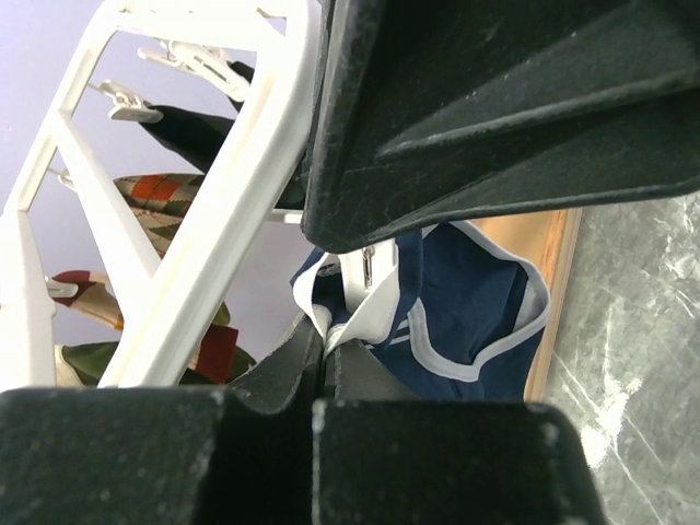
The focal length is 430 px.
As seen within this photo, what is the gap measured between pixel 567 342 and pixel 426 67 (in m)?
0.495

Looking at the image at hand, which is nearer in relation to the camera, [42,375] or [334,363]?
[334,363]

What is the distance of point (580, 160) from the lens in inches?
2.83

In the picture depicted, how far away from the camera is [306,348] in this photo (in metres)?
0.102

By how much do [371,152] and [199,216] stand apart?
0.172 feet

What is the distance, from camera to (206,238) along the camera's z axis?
0.102m

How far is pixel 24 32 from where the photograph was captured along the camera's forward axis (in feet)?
1.448

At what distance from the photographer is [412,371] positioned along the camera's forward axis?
0.185m

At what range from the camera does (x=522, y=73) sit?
6.0 centimetres

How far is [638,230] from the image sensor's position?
1.518 ft

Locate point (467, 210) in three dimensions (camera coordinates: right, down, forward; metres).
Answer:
(0.024, -0.011, 0.085)

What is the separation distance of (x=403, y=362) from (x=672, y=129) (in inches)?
5.30

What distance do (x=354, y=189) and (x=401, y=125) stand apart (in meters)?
0.017

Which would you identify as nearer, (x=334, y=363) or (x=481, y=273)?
(x=334, y=363)

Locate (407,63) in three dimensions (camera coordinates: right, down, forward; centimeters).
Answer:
(0.8, -2.7, 5.8)

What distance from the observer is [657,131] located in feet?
0.214

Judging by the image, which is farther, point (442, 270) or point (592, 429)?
point (592, 429)

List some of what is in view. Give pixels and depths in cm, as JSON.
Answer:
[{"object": "navy underwear", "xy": [470, 312], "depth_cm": 21.8}]
